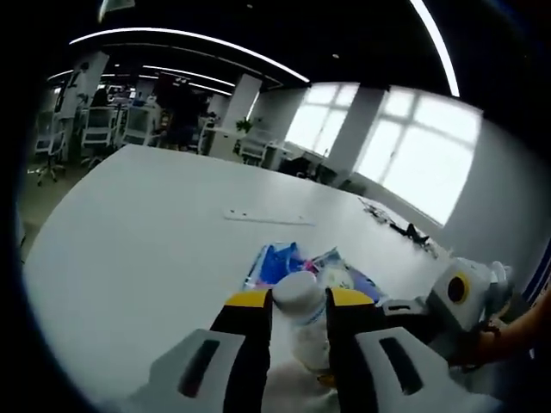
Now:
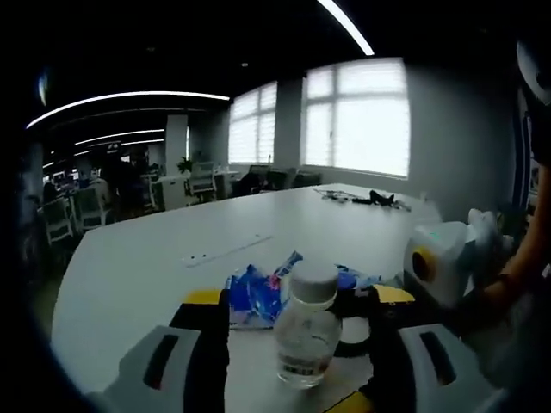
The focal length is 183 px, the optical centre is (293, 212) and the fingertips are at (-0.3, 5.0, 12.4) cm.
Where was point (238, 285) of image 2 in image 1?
[275, 256]
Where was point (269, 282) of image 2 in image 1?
[304, 267]
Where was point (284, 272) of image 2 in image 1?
[320, 264]
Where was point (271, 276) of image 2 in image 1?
[307, 262]
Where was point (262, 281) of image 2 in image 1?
[297, 263]
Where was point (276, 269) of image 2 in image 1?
[314, 258]
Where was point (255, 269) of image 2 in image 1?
[296, 249]
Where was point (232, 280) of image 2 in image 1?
[269, 250]
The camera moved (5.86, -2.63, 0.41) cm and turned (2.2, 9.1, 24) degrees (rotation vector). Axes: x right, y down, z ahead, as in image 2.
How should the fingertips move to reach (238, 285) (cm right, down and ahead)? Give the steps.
In image 1: (275, 256)
Lens distortion: too large to triangulate
Estimated depth: about 31.8 cm
Right of the camera: about -10.5 cm
Down from the camera: about 13.8 cm
Offset = (right, down, depth) - fingertips = (-10.5, 13.8, 31.8) - (-0.3, 5.0, 12.4) = (-10.2, 8.8, 19.4) cm
Between the fingers? no
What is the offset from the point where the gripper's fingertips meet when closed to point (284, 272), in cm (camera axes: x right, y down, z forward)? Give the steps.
In image 1: (320, 264)
Lens distortion: small
With the camera's turn undone = (320, 264) rotated by (-2.2, -9.1, -24) degrees = (312, 261)
Disparity in x = 312 - 284 = 28 px
Pixels from centre = 312 - 293 = 19 px
Depth = (focal length * move right - pixels from centre * move ahead) / disparity = (183 * 5.86 - 19 * 0.41) / 28 = (1072.38 - 7.79) / 28 = 1064.59 / 28 = 38.0 cm
Right of the camera: about -2.0 cm
Down from the camera: about 12.8 cm
Offset = (right, down, depth) - fingertips = (-2.0, 12.8, 38.0) - (-0.3, 5.0, 12.4) = (-1.7, 7.8, 25.6) cm
Between the fingers? no
